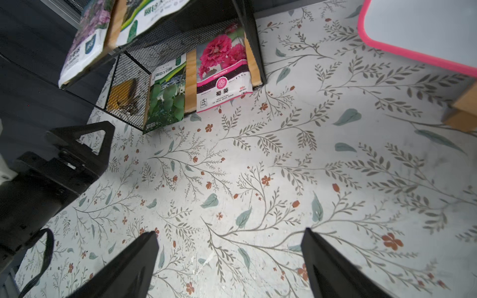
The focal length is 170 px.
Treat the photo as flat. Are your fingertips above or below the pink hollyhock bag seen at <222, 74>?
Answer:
Below
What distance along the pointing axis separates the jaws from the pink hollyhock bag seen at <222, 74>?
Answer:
Approximately 28.9 cm
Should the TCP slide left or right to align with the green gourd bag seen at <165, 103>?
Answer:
Left
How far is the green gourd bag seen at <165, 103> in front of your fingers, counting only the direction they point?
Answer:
Approximately 32.1 cm
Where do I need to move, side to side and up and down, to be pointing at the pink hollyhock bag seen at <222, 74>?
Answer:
Left: 2.0 cm and up: 5.8 cm
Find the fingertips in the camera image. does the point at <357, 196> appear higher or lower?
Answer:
Higher
